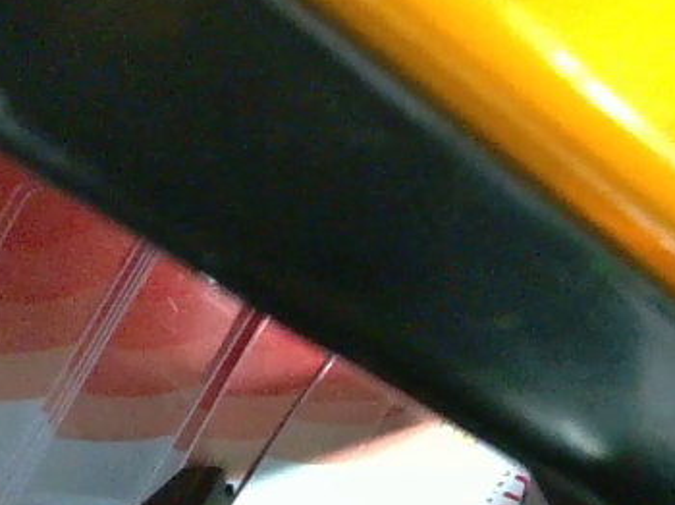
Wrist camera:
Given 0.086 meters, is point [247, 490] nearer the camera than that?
No
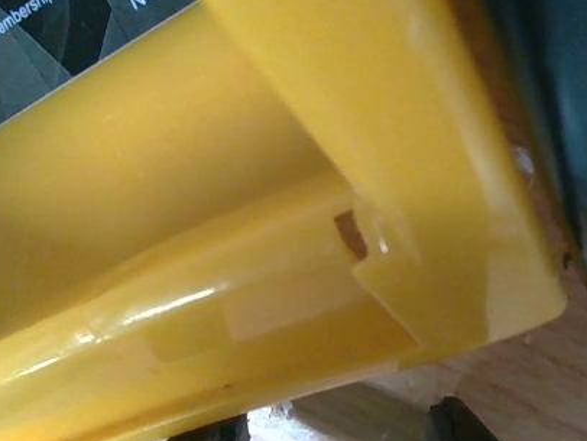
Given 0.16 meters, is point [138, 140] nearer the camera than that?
Yes
